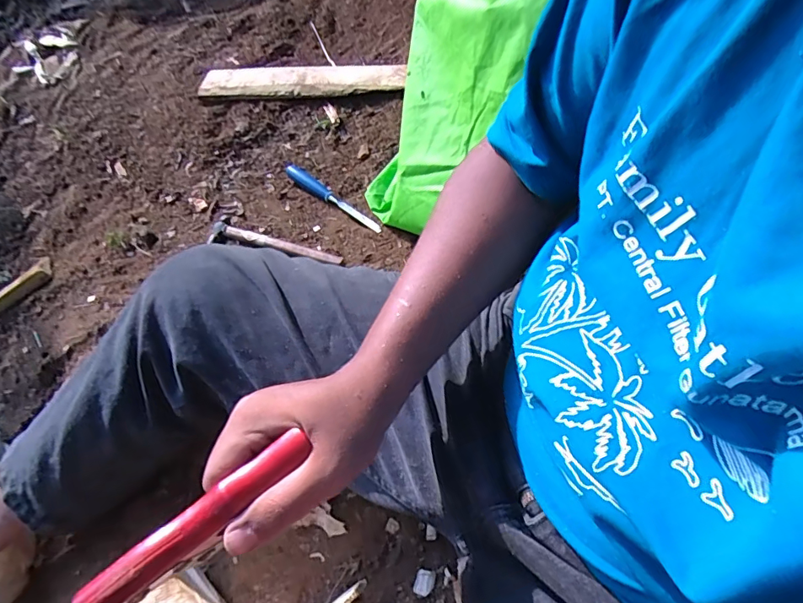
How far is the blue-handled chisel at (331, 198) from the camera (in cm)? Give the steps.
Edges: (286, 166), (377, 233)
True size ≈ 19.3 cm
Apparent size = sqrt((377 - 286)^2 + (233 - 166)^2) = 113 px
Focal length ≈ 480 px
Distance = focal length * true size / apparent size = 480 * 19.3 / 113 = 82.0 cm
